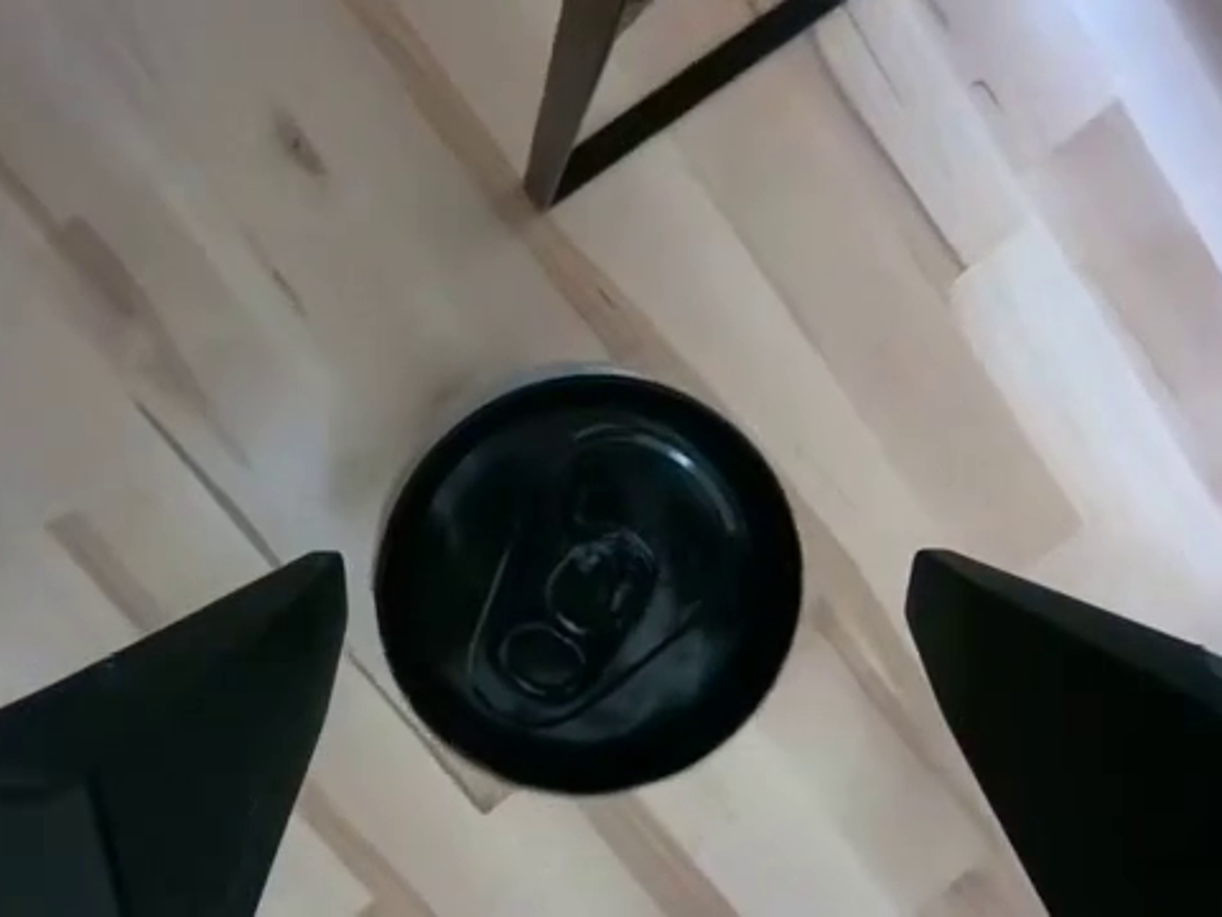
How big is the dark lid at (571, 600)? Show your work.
True size ≈ 5.3 cm
Endpoints: (438, 734), (739, 433)
Size in pixels = √((739 − 438)² + (734 − 433)²) = 426 px
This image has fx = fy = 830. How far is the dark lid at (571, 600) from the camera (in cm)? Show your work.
Depth = focal length × true size / size in pixels = 830 × 5.3 / 426 = 10.3 cm
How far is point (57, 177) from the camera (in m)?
0.233
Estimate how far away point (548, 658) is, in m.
0.104
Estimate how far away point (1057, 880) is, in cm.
8.1
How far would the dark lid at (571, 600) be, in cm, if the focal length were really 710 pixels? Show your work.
Depth = focal length × true size / size in pixels = 710 × 5.3 / 426 = 8.8 cm
